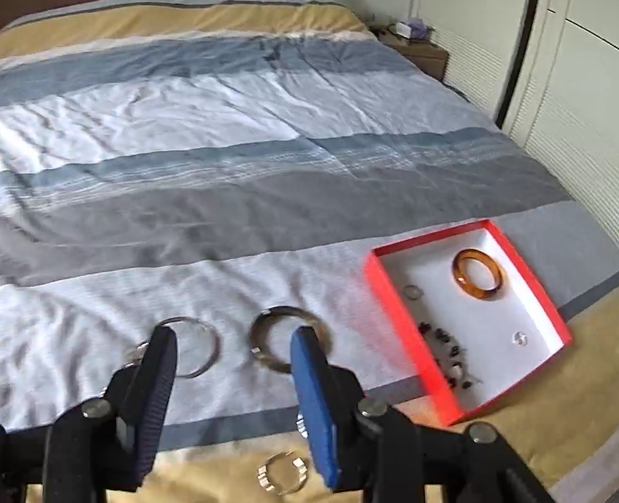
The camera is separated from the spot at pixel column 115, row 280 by 37.3 cm.
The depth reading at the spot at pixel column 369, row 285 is 42.9 cm.
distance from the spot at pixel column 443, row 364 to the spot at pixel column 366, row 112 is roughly 55.7 cm
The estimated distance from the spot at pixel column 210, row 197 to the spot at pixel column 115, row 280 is 18.1 cm.
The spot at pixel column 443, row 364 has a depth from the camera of 37.2 cm.
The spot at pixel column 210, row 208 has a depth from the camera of 48.2 cm.
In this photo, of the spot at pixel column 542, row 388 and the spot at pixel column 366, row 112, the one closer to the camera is the spot at pixel column 542, row 388.
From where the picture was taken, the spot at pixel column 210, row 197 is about 49.8 cm away.
